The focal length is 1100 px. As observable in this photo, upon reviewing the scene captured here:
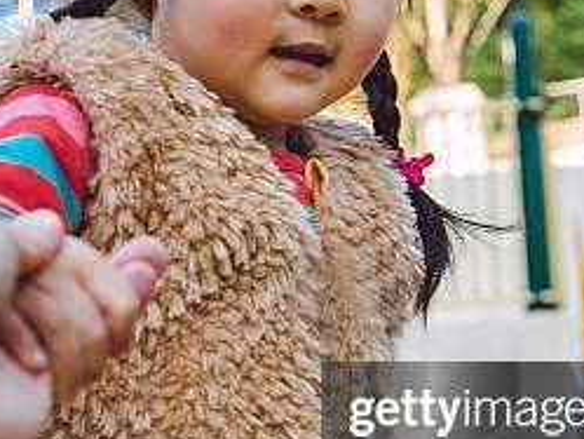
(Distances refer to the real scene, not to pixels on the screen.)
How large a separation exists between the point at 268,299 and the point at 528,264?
16.6ft

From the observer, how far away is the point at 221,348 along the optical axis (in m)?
0.96

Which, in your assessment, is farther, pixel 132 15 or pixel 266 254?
pixel 132 15

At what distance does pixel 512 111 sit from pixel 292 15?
5225 millimetres

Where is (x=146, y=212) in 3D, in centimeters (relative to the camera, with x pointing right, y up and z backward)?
(-13, 1, -97)

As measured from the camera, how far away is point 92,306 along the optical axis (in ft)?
1.93

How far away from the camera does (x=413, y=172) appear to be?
1.39 meters

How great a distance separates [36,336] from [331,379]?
0.53 m

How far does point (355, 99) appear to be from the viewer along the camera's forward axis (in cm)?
153

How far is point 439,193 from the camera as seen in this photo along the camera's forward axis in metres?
6.72

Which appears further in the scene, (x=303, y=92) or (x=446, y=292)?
(x=446, y=292)

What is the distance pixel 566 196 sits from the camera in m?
9.44

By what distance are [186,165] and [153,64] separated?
0.11 meters

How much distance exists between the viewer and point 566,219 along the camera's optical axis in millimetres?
9474

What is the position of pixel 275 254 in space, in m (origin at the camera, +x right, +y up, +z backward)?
(-0.02, -0.03, -1.01)

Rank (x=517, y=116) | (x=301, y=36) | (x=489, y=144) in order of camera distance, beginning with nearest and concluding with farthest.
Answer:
(x=301, y=36), (x=517, y=116), (x=489, y=144)

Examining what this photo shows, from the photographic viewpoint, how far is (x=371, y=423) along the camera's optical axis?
1.09m

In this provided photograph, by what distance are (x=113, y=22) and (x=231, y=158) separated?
189 millimetres

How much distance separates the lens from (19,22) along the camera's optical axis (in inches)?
41.8

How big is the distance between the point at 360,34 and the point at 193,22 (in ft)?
0.54

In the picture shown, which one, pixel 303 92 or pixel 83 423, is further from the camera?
pixel 303 92

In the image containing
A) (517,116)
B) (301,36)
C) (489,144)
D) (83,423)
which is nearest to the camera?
(83,423)

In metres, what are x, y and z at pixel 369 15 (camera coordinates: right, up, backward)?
(0.08, 0.20, -1.12)
